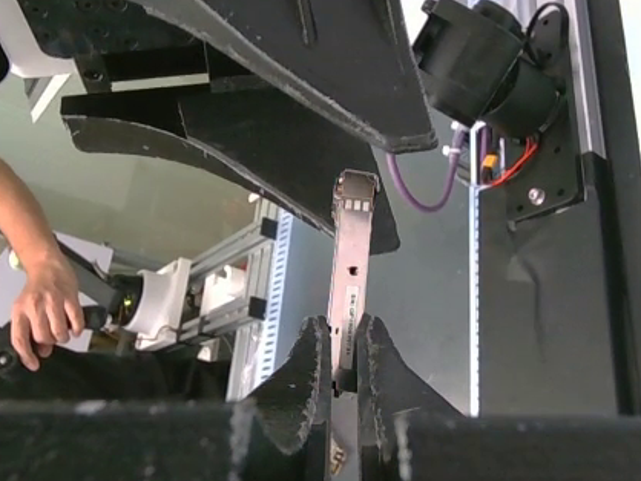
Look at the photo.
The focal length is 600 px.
Between the plug @ <348, 270> and point <620, 248>, which is further from where the shot was taken?
A) the plug @ <348, 270> B) point <620, 248>
B
Work out how far the plug @ <348, 270> is from point <620, 248>.
A) 368 mm B) 197 mm
A
At what distance from the camera does point <470, 22> appear?
A) 952 mm B) 436 mm
B
Give the 3D distance separating point <411, 173> and point <362, 124>.
A) 1170 mm B) 541 mm
B
What's the spatial distance between point <361, 25> and point <445, 52>?
A) 320 mm B) 551 mm C) 947 mm D) 186 mm
A
Please report the distance between the lens and point <445, 52>.
A) 444 mm B) 938 mm C) 1984 mm
A
Tell me how far into the scene point <362, 124> sits, measured from the camera.
A) 24 mm B) 135 mm C) 76 mm D) 43 mm
B
Next, the distance between point <229, 276> and point <470, 22>.
A) 564 mm B) 361 mm C) 1377 mm D) 882 mm
A
